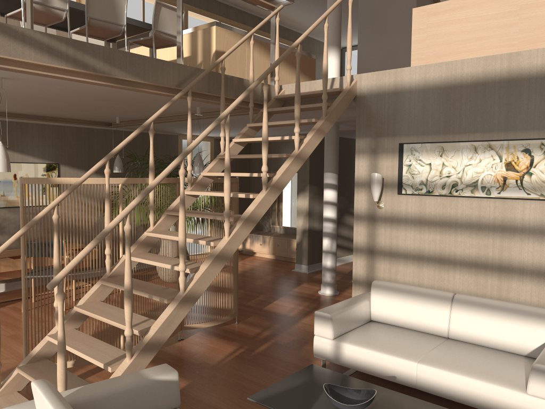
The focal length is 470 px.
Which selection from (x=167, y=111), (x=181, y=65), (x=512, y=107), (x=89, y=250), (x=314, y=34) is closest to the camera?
(x=89, y=250)

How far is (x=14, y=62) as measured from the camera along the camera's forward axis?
10.9 feet

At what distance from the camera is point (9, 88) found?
454 cm

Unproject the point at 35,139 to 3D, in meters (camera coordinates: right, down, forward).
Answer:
(-3.41, -0.94, 6.80)

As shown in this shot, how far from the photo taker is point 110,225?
2.76m

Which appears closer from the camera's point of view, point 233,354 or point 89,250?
point 89,250

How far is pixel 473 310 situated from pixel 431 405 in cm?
108

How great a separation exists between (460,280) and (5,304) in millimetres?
5370

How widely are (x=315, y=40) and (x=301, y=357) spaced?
9.36 metres

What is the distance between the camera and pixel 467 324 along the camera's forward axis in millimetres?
3681

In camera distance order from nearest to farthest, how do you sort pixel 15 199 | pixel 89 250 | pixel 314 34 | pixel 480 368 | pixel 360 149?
pixel 89 250 < pixel 480 368 < pixel 360 149 < pixel 15 199 < pixel 314 34

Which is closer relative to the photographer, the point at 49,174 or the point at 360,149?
the point at 360,149

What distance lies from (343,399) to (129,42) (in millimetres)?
4322

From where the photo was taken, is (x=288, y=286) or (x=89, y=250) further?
(x=288, y=286)

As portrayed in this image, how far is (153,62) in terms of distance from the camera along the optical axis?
4.16 metres

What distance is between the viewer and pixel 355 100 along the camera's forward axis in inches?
189

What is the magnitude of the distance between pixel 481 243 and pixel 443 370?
1327mm

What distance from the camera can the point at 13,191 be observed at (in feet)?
21.6

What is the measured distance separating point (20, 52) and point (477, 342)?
13.0ft

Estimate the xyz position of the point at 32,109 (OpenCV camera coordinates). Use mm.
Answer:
(-3112, -1226, 6126)

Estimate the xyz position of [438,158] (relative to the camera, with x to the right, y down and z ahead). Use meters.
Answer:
(1.49, -0.41, 4.25)

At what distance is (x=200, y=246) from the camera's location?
9.32 metres

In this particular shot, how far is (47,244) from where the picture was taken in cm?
373
